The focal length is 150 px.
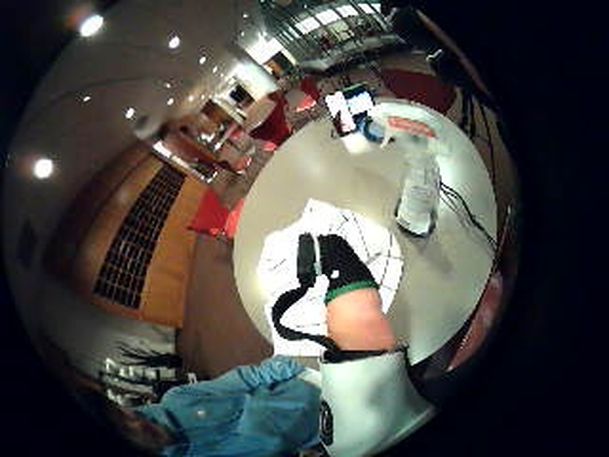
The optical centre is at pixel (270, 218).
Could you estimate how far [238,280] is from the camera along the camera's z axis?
19.04 inches

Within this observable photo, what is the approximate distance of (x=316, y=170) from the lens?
0.487 metres

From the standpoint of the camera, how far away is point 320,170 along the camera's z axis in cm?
47.3

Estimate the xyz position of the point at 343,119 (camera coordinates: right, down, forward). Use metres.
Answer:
(0.263, -0.359, 0.430)

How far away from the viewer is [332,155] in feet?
1.539

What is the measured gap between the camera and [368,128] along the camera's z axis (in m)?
0.390

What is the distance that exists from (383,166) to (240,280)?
558mm

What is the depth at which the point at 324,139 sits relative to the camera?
0.535 m

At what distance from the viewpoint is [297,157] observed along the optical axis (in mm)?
602

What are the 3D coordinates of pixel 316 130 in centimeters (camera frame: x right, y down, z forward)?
(21.5, -40.8, 60.1)

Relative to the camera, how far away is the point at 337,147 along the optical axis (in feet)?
1.525

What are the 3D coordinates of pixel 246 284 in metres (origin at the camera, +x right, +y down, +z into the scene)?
(-0.077, 0.215, 0.451)

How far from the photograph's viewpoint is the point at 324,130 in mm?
562
